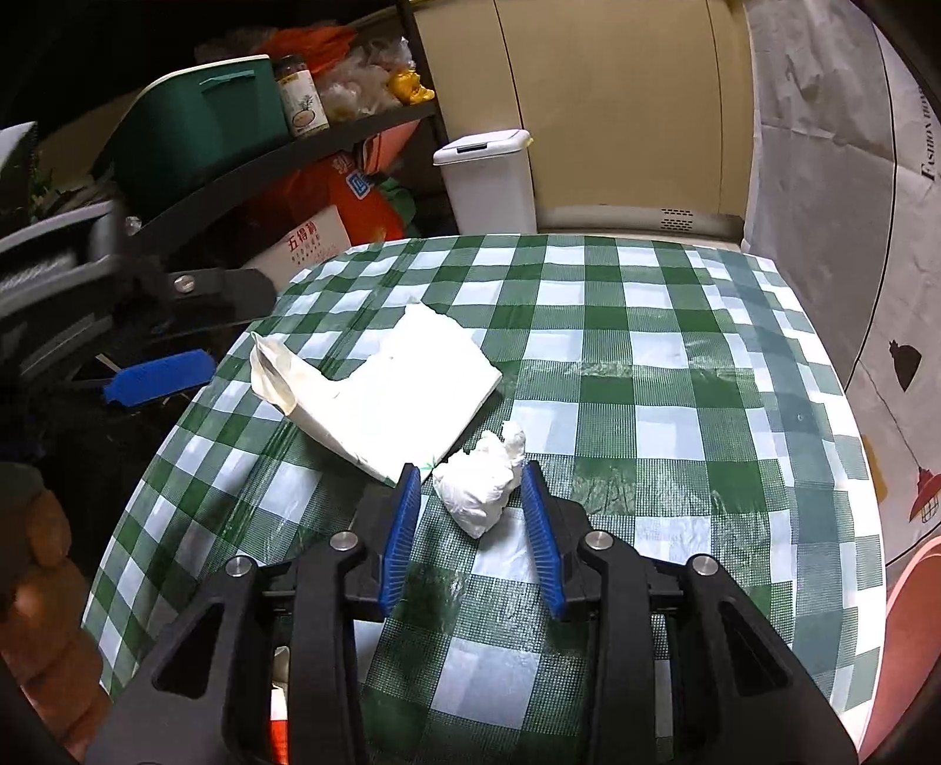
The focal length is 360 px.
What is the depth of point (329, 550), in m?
0.073
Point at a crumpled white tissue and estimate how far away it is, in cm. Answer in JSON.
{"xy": [483, 477], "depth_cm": 11.9}
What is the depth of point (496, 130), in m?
0.785
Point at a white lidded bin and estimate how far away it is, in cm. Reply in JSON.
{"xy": [489, 177], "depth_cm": 68.1}
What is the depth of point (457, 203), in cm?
74.9
